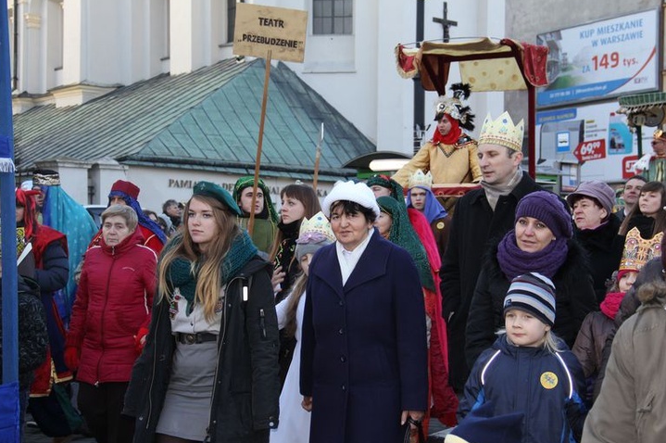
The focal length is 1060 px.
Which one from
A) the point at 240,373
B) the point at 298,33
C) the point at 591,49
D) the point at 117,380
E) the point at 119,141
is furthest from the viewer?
the point at 591,49

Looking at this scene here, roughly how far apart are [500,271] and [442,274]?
1.18m

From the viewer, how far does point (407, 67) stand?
457 inches

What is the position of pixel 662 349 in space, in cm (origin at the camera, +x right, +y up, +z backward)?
(106, -41, -342)

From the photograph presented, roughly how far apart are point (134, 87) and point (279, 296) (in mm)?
23526

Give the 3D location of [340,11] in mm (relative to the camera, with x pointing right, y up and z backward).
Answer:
(186, 5264, -26685)

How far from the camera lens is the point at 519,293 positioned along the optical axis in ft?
16.8

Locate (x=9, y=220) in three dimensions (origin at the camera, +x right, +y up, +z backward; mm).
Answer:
(-1484, 6, -4883)

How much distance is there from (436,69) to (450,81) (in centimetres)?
1284

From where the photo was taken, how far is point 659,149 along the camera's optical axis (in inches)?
516

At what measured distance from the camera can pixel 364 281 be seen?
223 inches

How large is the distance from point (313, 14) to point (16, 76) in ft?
43.8

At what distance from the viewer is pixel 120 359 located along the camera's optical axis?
739cm

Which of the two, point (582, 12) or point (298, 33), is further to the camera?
point (582, 12)

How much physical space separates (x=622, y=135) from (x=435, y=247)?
22171mm

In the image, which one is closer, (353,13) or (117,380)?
(117,380)

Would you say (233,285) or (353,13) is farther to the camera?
(353,13)

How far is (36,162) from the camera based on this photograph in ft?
75.8

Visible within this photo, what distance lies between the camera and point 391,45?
84.4 feet

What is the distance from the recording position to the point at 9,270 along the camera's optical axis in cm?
492

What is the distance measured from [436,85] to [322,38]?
15059mm

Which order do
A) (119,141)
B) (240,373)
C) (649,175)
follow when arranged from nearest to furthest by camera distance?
(240,373)
(649,175)
(119,141)

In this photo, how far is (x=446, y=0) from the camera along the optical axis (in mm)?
25996
